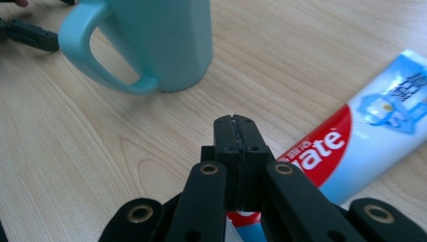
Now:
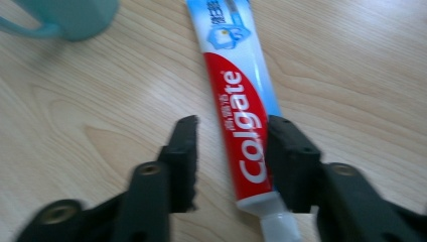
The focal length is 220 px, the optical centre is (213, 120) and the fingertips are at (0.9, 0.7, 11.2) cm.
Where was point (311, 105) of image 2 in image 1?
out of view
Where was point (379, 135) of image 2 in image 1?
out of view
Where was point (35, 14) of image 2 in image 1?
[136, 66]
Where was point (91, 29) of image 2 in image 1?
[186, 82]
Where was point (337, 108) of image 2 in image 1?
out of view
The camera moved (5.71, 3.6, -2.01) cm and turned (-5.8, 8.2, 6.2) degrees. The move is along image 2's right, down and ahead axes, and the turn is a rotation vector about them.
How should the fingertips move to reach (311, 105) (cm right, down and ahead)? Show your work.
Same point in image 1: out of view, so can't triangulate
Estimated depth ≈ 16.0 cm
Right of the camera = (x − centre x) × depth ÷ focal length = (311 − 213) × 16.0 ÷ 220 = 7.1 cm
Down from the camera = (y − centre y) × depth ÷ focal length = (105 − 120) × 16.0 ÷ 220 = -1.1 cm
Offset = (right, down, depth) − fingertips = (7.1, -1.1, 16.0) − (0.9, 0.7, 11.2) = (6.2, -1.8, 4.8) cm
Would closing now pinch that exact spot? no
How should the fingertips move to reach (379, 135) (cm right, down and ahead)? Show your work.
Same point in image 1: out of view, so can't triangulate
Estimated depth ≈ 14.8 cm
Right of the camera = (x − centre x) × depth ÷ focal length = (379 − 213) × 14.8 ÷ 220 = 11.2 cm
Down from the camera = (y − centre y) × depth ÷ focal length = (135 − 120) × 14.8 ÷ 220 = 1.0 cm
Offset = (right, down, depth) − fingertips = (11.2, 1.0, 14.8) − (0.9, 0.7, 11.2) = (10.3, 0.3, 3.6) cm
Would closing now pinch that exact spot? no
